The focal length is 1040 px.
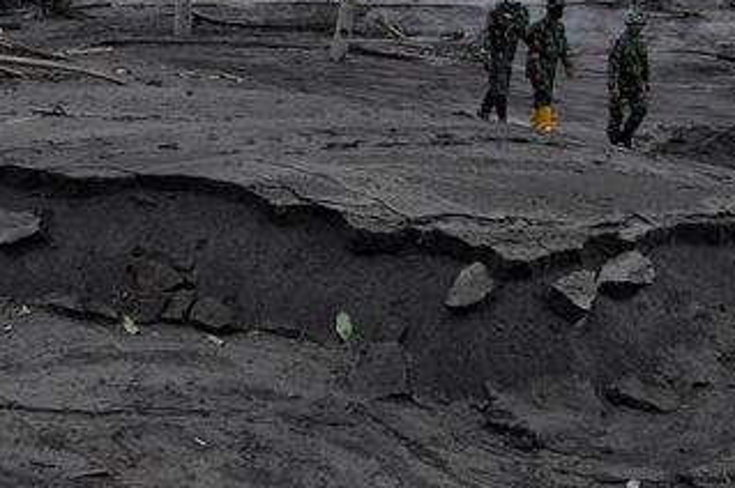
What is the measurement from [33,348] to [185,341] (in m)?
0.90

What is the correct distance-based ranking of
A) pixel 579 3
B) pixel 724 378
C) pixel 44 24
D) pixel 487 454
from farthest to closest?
pixel 579 3 > pixel 44 24 > pixel 724 378 > pixel 487 454

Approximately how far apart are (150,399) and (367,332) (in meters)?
1.43

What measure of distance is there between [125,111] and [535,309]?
4497 mm

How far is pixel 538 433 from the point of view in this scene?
5.79 meters

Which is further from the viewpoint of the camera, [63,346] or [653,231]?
[653,231]

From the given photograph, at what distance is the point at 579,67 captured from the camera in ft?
62.5

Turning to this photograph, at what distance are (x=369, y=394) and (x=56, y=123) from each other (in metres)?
4.11

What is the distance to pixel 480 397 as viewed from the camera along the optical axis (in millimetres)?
6081

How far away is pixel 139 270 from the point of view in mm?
6699

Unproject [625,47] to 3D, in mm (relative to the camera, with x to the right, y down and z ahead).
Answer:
(2519, -1914, 10419)

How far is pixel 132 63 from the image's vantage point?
12.8 m

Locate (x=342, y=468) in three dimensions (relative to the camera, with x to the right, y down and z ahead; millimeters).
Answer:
(-130, 1154, 5270)

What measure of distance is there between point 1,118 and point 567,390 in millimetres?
5227

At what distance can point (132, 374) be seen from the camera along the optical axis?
5.89 meters

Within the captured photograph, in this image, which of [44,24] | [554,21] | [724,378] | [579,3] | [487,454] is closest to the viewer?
[487,454]

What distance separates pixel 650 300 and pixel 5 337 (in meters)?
4.11

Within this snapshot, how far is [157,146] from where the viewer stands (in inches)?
307

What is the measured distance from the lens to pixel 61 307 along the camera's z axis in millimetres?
6542

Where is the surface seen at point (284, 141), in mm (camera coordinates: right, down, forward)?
(-655, -801, 8232)

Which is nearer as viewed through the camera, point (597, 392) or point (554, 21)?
point (597, 392)

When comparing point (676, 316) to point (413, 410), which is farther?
point (676, 316)

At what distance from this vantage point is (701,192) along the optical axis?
831 centimetres
